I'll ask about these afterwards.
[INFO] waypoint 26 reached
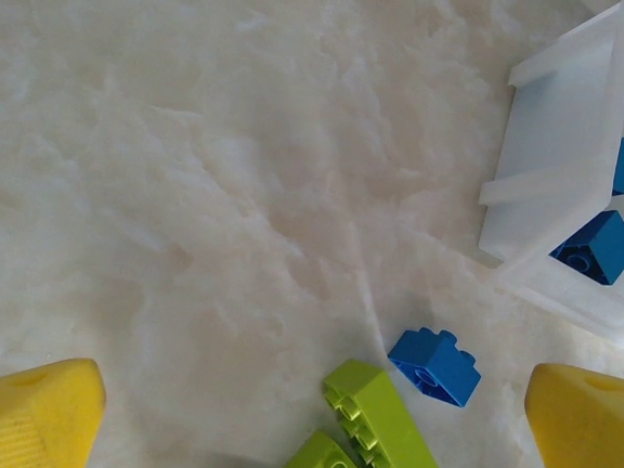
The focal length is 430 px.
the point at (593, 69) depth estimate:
229mm
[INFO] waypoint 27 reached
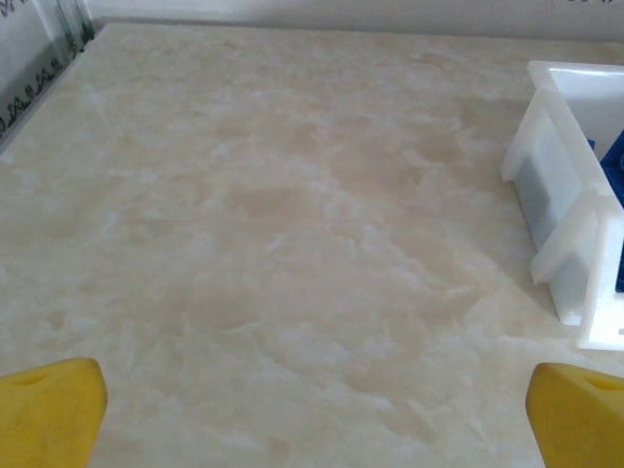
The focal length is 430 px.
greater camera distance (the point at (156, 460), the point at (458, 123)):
the point at (458, 123)
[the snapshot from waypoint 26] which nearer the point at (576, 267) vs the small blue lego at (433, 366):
the small blue lego at (433, 366)
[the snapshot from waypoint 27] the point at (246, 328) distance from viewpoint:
243mm
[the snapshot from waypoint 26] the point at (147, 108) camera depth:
191mm
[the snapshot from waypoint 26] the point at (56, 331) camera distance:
169mm
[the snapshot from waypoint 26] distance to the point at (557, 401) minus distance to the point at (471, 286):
-173mm
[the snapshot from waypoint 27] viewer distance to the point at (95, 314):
247mm
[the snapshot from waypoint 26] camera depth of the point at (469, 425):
246mm
